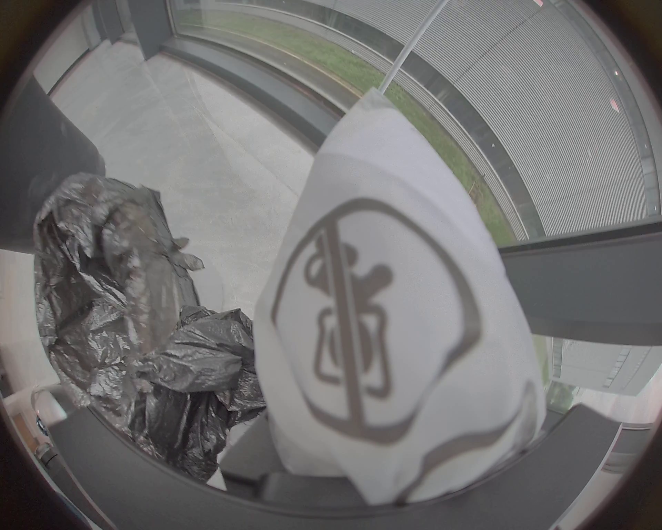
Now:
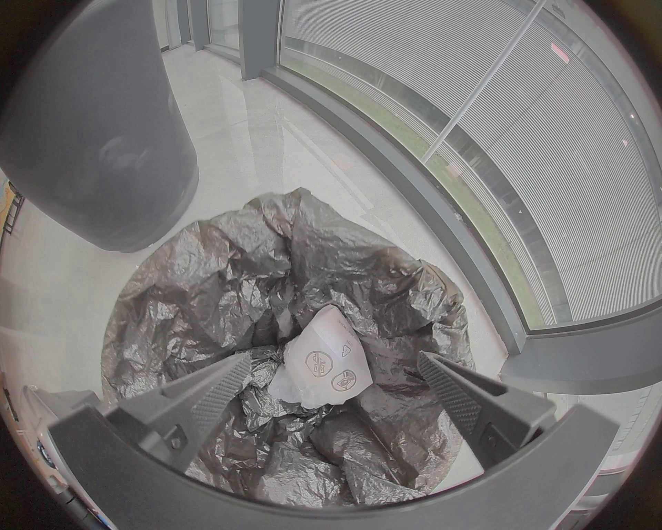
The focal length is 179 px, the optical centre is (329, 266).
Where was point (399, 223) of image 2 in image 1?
[271, 151]
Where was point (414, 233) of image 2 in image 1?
[290, 157]
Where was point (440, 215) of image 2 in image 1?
[317, 131]
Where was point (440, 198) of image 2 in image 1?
[321, 114]
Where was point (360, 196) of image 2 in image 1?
[230, 136]
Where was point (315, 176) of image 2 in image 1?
[189, 132]
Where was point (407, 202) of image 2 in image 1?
[285, 128]
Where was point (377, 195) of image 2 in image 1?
[249, 130]
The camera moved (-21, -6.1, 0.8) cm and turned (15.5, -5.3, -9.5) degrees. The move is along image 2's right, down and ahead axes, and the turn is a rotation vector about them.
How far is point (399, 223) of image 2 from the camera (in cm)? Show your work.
Match in image 1: (271, 151)
Lens distortion: too large to triangulate
Depth ≈ 37.7 cm
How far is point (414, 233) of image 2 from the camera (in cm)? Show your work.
Match in image 1: (290, 157)
Lens distortion: too large to triangulate
Depth ≈ 37.8 cm
